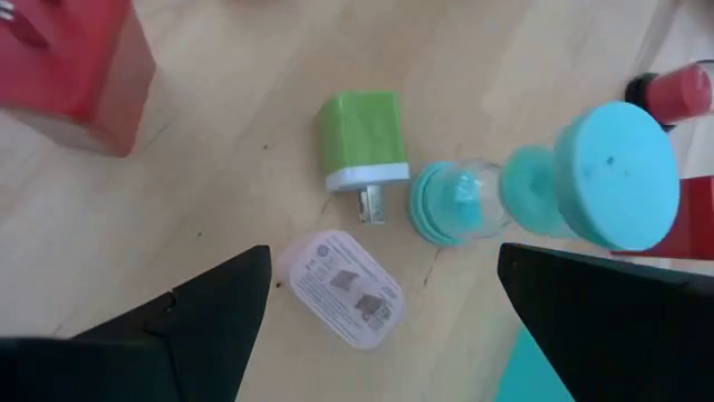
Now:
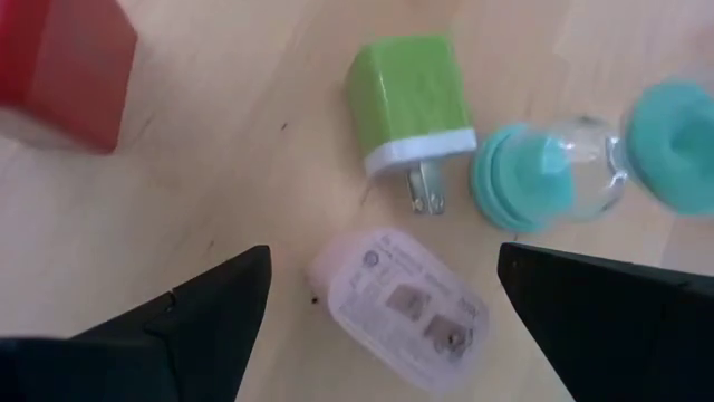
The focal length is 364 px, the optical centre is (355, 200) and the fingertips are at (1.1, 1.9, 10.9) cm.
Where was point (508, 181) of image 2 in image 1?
[434, 204]
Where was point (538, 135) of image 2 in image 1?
[456, 173]
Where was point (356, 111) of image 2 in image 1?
[322, 140]
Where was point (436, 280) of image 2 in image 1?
[367, 269]
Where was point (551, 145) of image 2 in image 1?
[466, 180]
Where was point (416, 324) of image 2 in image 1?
[350, 299]
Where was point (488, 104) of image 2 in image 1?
[425, 143]
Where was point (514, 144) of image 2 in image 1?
[440, 177]
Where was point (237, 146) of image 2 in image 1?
[227, 160]
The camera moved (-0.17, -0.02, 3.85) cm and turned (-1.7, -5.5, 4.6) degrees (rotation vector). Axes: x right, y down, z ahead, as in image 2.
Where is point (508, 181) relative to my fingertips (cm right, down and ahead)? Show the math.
Same point in image 1: (434, 204)
Lens distortion: small
Corrected for the turn = (434, 204) rotated by (1.7, 5.5, -4.6) degrees = (471, 185)
Parallax in x = 471 - 508 = -37 px
Pixels from centre = 471 - 355 = 116 px
Depth = (focal length * move right - pixels from centre * move ahead) / parallax = (364 * (-0.17) - 116 * 3.85) / (-37) = (-61.88 - 446.6) / (-37) = -508.48 / (-37) = 13.7 cm
Right of the camera = (x - centre x) * depth / focal length = (508 - 355) * 13.7 / 364 = 5.8 cm
Down from the camera = (y - centre y) * depth / focal length = (181 - 200) * 13.7 / 364 = -0.7 cm
Offset = (right, down, depth) - fingertips = (5.8, -0.7, 13.7) - (1.1, 1.9, 10.9) = (4.7, -2.6, 2.8) cm
If I closed now, would that point be between the fingertips? no
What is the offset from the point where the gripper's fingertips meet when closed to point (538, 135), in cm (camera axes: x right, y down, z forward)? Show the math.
Same point in image 1: (456, 173)
Lens distortion: small
Corrected for the turn = (456, 173) rotated by (1.7, 5.5, -4.6) degrees = (492, 151)
Parallax in x = 492 - 538 = -46 px
Pixels from centre = 492 - 355 = 137 px
Depth = (focal length * move right - pixels from centre * move ahead) / parallax = (364 * (-0.17) - 137 * 3.85) / (-46) = (-61.88 - 527.45) / (-46) = -589.33 / (-46) = 12.8 cm
Right of the camera = (x - centre x) * depth / focal length = (538 - 355) * 12.8 / 364 = 6.4 cm
Down from the camera = (y - centre y) * depth / focal length = (135 - 200) * 12.8 / 364 = -2.3 cm
Offset = (right, down, depth) - fingertips = (6.4, -2.3, 12.8) - (1.1, 1.9, 10.9) = (5.3, -4.2, 1.9) cm
If I closed now, would that point be between the fingertips? no
